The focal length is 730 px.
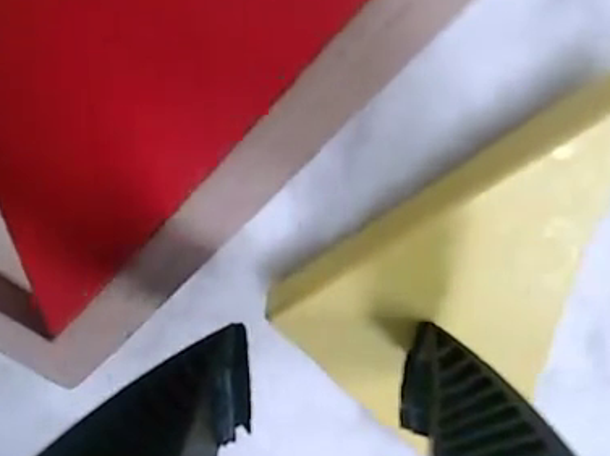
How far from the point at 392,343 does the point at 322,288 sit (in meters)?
0.018

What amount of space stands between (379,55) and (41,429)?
0.114 metres

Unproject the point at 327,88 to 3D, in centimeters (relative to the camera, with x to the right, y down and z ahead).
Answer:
(0.3, -1.9, 9.8)

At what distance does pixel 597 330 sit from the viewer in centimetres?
13.2

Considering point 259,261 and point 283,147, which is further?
point 259,261

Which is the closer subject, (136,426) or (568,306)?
(136,426)

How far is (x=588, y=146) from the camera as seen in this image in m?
0.100

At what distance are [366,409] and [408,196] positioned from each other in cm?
5.2

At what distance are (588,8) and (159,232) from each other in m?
0.069

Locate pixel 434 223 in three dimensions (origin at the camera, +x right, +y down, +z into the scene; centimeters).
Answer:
(1.9, -0.1, 10.9)

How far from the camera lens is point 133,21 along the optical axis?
0.094 meters

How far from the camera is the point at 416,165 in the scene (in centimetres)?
11.5

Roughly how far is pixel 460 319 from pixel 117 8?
7.2 centimetres

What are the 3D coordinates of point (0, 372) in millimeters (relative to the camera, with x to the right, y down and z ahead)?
(-63, 30, 149)

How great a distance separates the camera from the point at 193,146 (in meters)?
0.104

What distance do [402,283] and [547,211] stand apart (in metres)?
0.025

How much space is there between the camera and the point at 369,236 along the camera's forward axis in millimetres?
116

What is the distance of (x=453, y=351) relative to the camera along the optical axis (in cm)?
11.6

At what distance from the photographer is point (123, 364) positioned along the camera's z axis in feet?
0.476

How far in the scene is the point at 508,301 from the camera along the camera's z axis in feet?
0.391

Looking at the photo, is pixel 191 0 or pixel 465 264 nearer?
pixel 191 0
